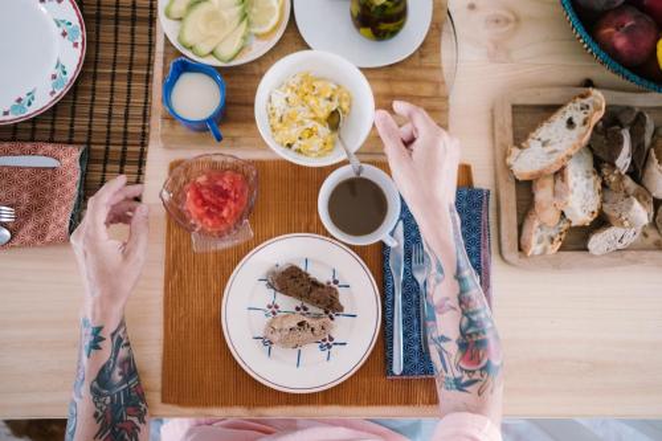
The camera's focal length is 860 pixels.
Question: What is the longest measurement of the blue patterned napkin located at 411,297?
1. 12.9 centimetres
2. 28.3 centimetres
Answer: 2

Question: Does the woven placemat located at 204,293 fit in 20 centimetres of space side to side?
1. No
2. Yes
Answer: 1

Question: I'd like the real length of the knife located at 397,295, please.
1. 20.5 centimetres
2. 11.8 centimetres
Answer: 1

